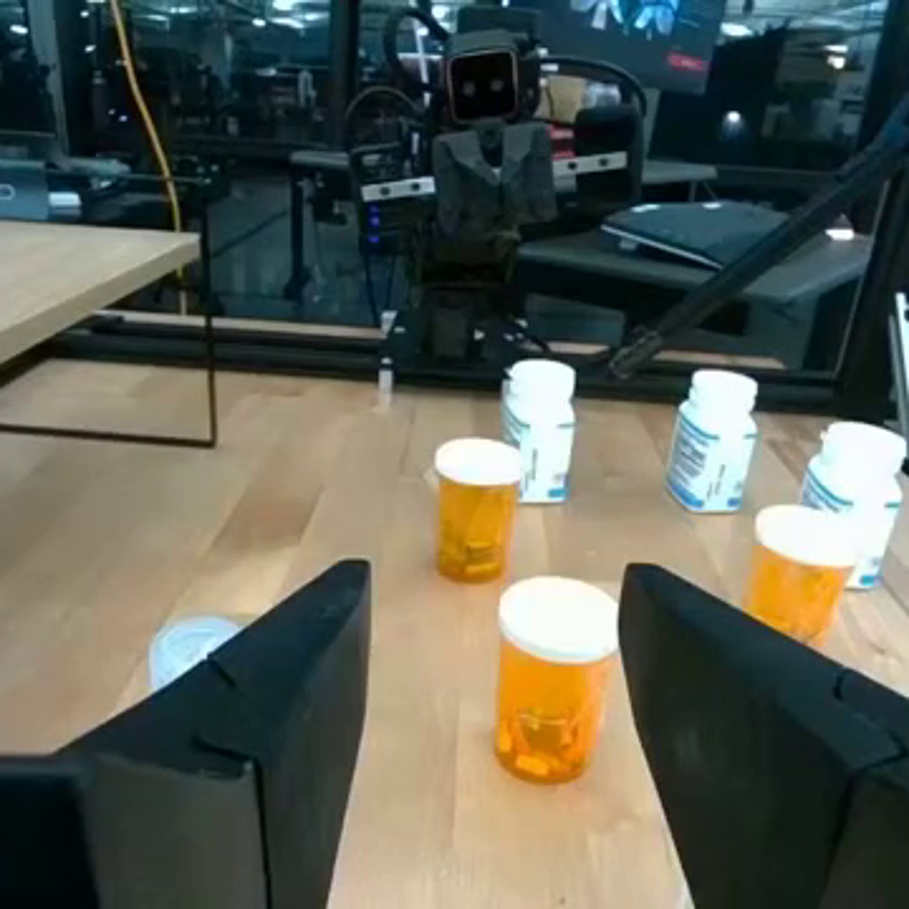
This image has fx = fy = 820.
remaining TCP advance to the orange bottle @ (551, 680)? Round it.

Approx. 15cm

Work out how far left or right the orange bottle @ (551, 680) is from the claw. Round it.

3cm right

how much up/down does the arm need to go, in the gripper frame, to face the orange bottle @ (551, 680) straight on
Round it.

12cm down

